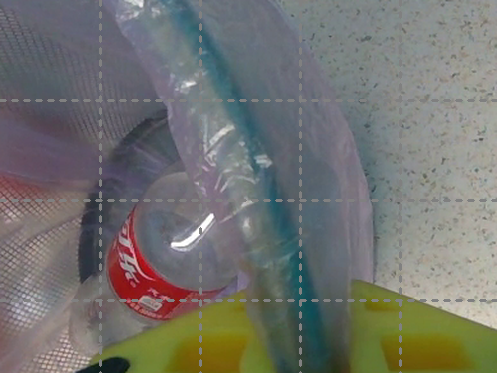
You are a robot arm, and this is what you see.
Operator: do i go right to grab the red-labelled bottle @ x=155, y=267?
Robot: No
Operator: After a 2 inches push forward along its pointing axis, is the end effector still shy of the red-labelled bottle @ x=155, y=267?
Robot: Yes
